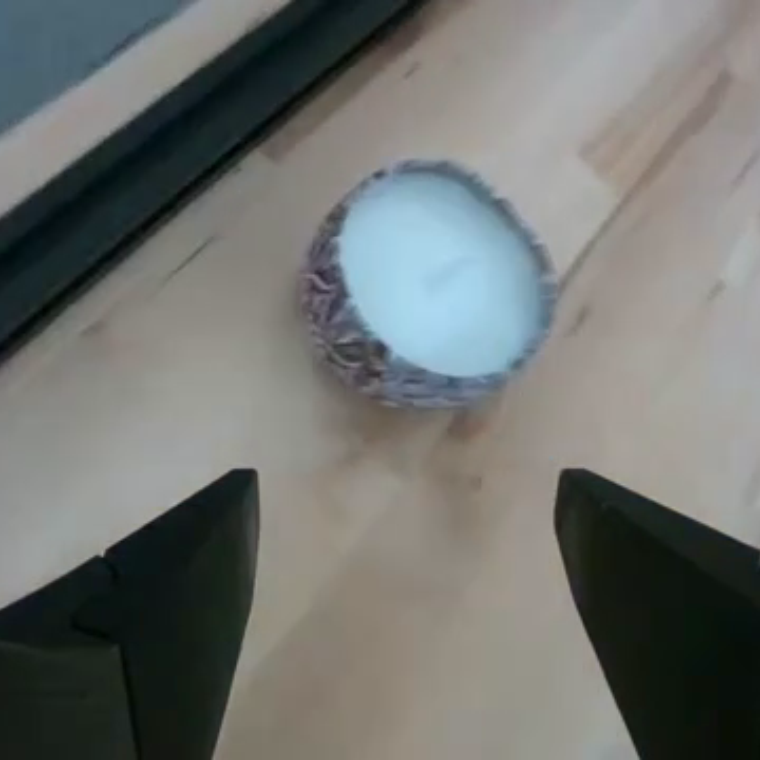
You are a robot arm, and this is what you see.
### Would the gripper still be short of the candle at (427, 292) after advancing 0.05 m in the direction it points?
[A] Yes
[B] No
[A] Yes

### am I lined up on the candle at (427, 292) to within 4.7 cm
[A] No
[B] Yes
[B] Yes

